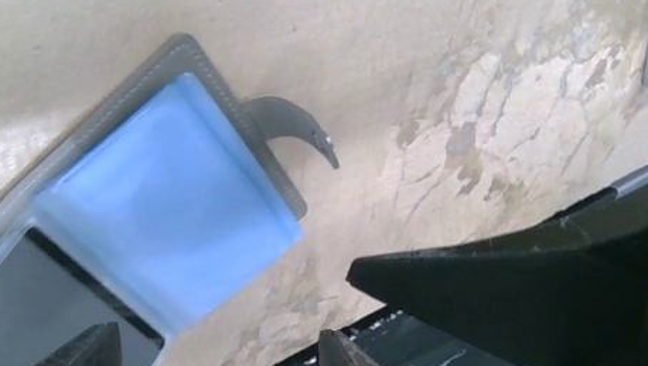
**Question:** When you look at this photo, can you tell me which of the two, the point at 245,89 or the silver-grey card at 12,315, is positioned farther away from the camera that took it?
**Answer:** the point at 245,89

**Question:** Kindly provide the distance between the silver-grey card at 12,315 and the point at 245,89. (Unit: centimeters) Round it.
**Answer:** 13 centimeters

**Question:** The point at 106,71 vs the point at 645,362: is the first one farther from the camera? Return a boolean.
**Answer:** true

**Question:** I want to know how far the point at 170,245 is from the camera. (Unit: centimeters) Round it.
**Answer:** 24 centimeters

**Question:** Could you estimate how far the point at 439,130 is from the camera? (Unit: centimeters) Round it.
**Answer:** 34 centimeters

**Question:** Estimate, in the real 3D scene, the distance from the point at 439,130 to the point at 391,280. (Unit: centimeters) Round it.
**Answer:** 15 centimeters

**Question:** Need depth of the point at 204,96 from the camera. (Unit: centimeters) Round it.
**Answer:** 22 centimeters

